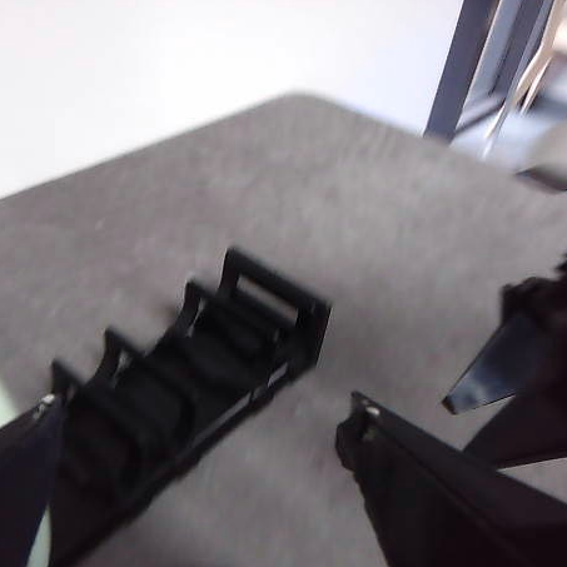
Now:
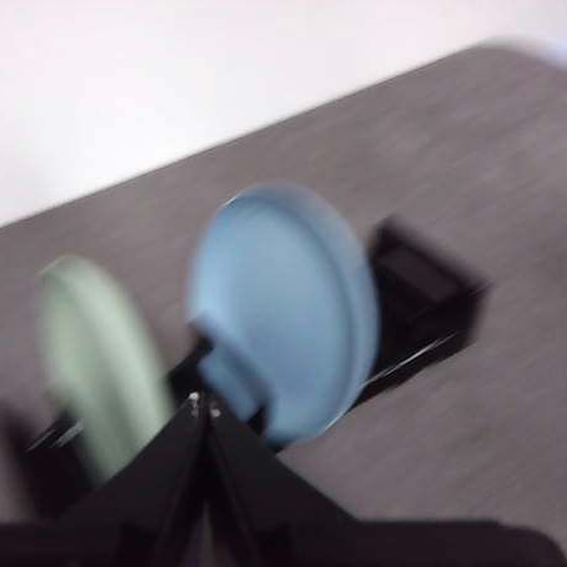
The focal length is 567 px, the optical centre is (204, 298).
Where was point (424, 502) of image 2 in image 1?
[298, 524]
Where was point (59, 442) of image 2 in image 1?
out of view
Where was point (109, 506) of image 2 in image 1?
on the gripper
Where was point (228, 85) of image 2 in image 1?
[57, 120]
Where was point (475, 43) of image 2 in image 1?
[282, 93]
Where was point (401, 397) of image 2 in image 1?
[262, 422]
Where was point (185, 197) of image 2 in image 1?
[19, 235]
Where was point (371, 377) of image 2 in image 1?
[234, 405]
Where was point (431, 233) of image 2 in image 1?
[268, 262]
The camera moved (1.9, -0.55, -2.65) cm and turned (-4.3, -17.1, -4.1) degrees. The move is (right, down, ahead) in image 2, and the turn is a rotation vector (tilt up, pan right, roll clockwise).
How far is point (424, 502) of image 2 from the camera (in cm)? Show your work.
Same point in image 1: (298, 524)
Lens distortion: small
Without the rotation = (298, 524) rotated by (4.3, 17.1, 4.1) degrees = (464, 508)
Parallax in x = 464 − 424 = 40 px
Pixels from centre = 464 − 204 = 260 px
Depth = (focal length × move right − pixels from centre × move ahead) ÷ parallax = (567 × 1.9 − 260 × (-2.65)) ÷ 40 = (1077.3 − (-689)) ÷ 40 = 1766.3 ÷ 40 = 44.2 cm
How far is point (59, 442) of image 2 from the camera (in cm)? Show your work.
Same point in image 1: out of view, so can't triangulate
Depth by eye ≈ 46.7 cm
